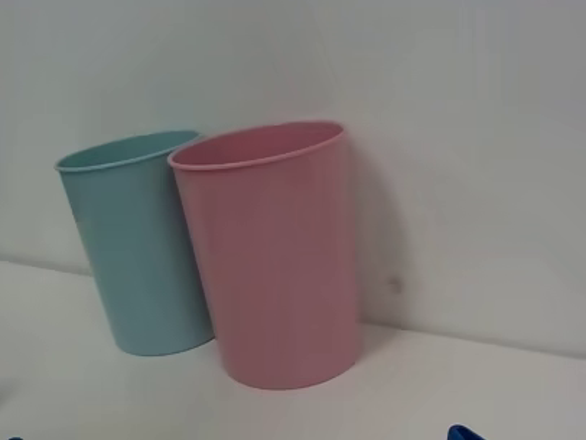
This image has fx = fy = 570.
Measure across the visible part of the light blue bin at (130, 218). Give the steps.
Physical span ~ 26.2 cm
Edges: (126, 139), (142, 353)
Span in pixels = sqrt((142 - 126)**2 + (353 - 139)**2) = 215 px
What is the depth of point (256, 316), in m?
0.52
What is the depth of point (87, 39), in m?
0.70
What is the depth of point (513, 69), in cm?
44.2
